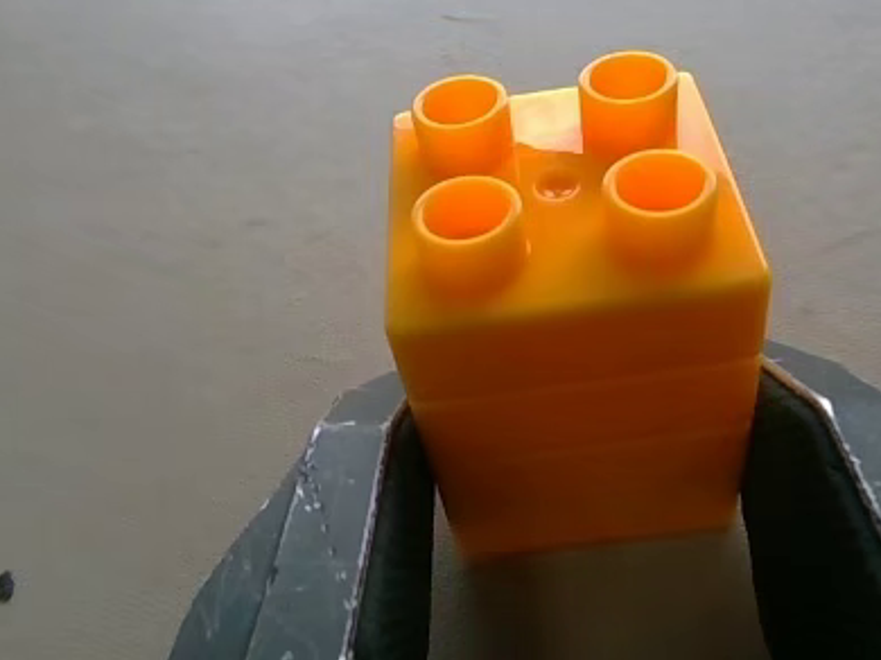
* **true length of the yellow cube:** 2.0 inches
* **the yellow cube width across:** 1.3 inches
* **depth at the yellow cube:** 3.0 inches
